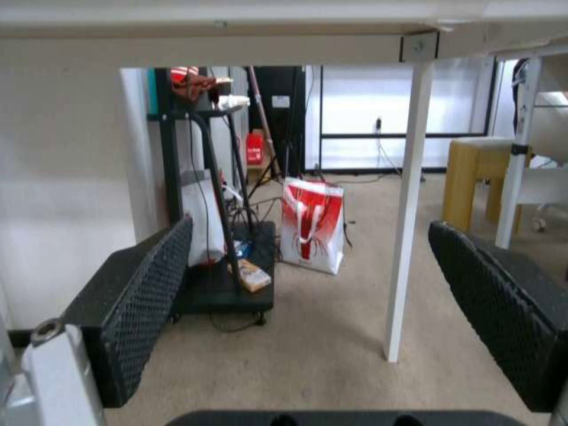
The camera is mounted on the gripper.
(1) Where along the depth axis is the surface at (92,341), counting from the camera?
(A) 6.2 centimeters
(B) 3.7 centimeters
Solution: (A)
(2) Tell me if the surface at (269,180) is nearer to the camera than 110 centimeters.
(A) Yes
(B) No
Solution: (B)
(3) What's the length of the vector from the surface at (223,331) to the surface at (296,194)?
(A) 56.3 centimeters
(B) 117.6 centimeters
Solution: (A)
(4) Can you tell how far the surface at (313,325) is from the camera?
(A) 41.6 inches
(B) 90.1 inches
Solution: (A)
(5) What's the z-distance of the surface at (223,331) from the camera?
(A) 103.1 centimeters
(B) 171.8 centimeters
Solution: (A)
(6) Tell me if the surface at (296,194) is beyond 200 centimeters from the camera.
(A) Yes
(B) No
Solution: (B)
